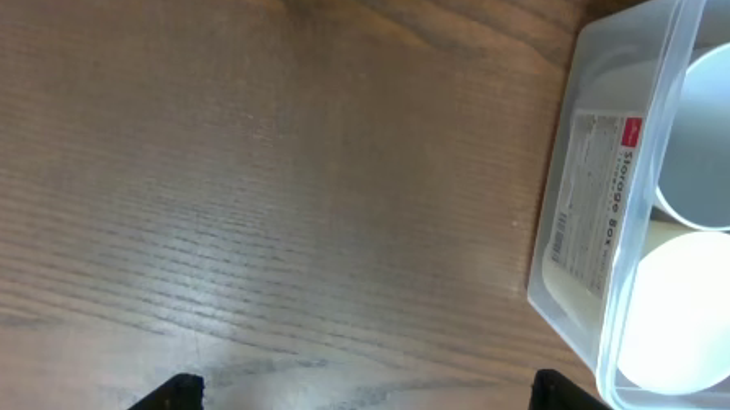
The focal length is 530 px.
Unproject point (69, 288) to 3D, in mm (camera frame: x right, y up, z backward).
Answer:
(-155, -44, -274)

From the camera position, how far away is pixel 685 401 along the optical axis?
9.20 inches

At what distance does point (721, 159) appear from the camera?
0.805 ft

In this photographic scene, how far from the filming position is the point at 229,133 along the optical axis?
27.1cm

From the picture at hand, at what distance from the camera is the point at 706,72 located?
0.714 feet

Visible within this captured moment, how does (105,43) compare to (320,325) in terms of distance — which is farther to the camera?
(320,325)

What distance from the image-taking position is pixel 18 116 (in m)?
0.254

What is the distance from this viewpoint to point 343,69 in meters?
0.273

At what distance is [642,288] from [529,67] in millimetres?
130

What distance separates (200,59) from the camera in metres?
0.262

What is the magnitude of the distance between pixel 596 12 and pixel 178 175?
9.38 inches

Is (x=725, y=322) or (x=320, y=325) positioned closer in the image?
(x=725, y=322)

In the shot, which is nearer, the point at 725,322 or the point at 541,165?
the point at 725,322

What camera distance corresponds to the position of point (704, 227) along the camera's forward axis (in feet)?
0.724

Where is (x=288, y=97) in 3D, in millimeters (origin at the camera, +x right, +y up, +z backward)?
(-39, 55, -272)

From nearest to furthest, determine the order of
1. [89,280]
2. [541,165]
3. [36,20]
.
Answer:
[36,20]
[89,280]
[541,165]

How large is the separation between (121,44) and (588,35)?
0.777 ft

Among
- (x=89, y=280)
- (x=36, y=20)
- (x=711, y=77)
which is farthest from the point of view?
(x=89, y=280)

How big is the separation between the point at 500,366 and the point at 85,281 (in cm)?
24.1

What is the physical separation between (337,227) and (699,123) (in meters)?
0.186

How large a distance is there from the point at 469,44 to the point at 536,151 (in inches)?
2.75

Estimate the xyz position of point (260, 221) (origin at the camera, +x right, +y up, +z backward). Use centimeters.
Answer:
(-5.6, -0.9, -28.2)

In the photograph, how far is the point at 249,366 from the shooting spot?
0.976ft
